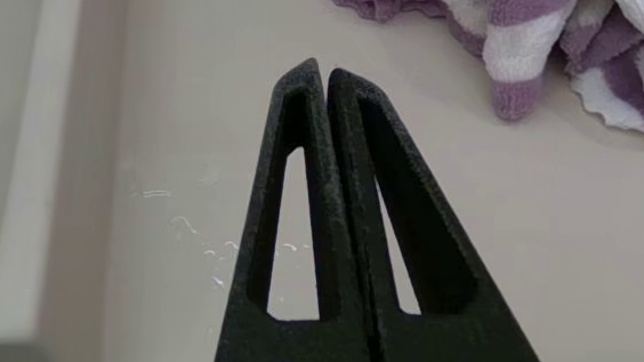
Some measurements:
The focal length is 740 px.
**What is the true 3D distance from the spot at (47, 67) to the spot at (402, 50) (cm)? Just the number.**
15.4

**Estimate the distance between the camera and the spot at (123, 179). I need it in cm. Just the number.**
29.2

**Please tell me the depth of the spot at (42, 151) as seen from the camera. I need it in cm. Just the number.**
23.8

